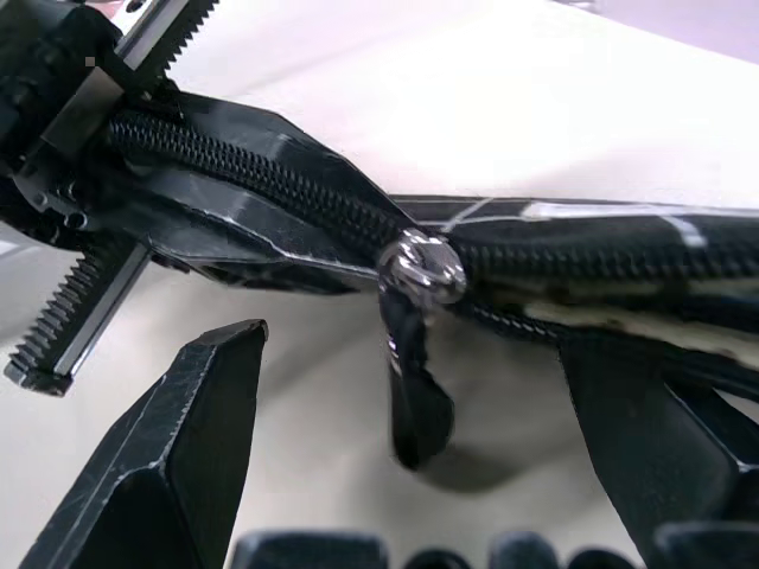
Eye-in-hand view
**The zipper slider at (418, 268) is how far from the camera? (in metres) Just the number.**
0.068

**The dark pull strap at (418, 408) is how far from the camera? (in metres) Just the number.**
0.089

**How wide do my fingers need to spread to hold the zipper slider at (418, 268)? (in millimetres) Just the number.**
13

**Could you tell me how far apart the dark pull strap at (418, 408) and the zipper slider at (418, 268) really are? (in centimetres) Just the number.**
3.4

